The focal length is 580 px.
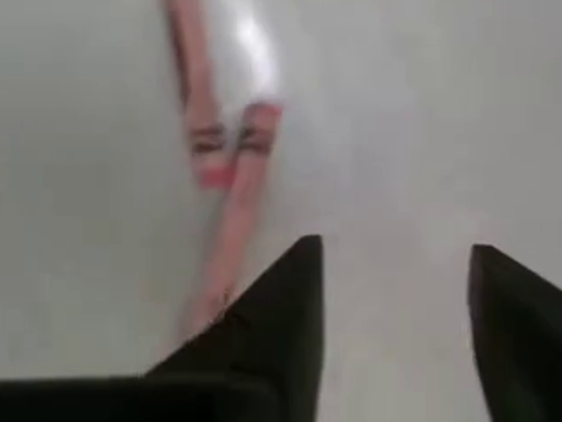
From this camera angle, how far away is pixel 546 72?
0.184 metres

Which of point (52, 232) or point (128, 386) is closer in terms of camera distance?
point (128, 386)

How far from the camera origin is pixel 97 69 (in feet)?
0.499

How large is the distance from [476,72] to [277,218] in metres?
0.079

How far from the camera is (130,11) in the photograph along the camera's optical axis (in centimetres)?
15.2

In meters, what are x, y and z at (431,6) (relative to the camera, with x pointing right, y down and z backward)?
(0.047, -0.063, -0.172)

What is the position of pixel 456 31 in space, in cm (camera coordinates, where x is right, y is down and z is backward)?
(5.6, -5.7, -17.5)

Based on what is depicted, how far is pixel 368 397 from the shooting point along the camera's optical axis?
0.181 m

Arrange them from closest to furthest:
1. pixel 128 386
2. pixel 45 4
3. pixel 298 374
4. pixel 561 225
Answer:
pixel 128 386, pixel 298 374, pixel 45 4, pixel 561 225

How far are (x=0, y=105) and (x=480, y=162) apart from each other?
13.8 centimetres

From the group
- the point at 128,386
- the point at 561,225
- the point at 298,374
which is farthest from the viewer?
the point at 561,225

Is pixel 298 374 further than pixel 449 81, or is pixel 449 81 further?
pixel 449 81

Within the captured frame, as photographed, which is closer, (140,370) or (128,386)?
(128,386)

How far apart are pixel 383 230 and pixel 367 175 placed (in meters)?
0.018

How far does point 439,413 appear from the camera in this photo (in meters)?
0.188

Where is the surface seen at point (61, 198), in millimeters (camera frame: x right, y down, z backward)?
(-55, -4, -154)

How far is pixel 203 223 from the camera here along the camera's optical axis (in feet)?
0.534

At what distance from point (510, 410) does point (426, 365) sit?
107mm

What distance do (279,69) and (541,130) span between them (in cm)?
9.2

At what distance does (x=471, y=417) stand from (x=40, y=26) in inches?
6.84

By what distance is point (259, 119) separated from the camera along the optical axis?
164 millimetres

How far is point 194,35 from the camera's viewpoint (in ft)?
0.514

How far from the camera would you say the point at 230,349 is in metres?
0.066
